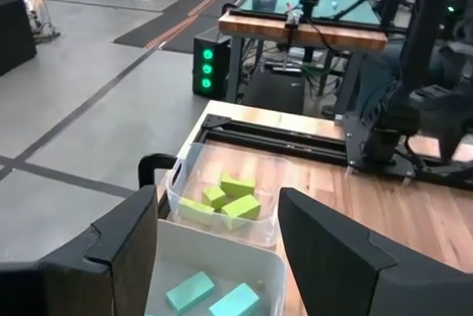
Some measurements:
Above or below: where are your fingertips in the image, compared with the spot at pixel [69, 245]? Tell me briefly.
In the image, the fingertips are above the spot at pixel [69, 245].

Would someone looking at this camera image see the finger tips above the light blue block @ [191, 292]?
Yes.

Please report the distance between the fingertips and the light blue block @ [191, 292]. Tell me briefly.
Close to 36.7 centimetres.

